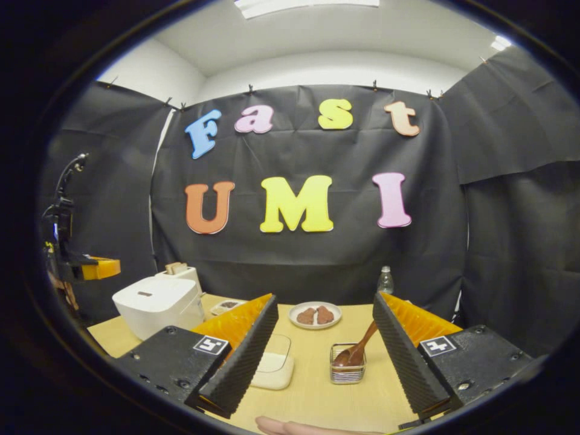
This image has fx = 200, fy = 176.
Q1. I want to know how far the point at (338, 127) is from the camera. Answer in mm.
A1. 961 millimetres.

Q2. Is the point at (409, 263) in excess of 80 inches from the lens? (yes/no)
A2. No.

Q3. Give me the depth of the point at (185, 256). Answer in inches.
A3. 38.2 inches.

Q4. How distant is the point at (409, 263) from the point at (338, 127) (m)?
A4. 0.930 metres.

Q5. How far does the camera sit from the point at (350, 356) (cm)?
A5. 31.0 centimetres.

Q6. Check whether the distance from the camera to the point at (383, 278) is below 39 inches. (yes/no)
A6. Yes.

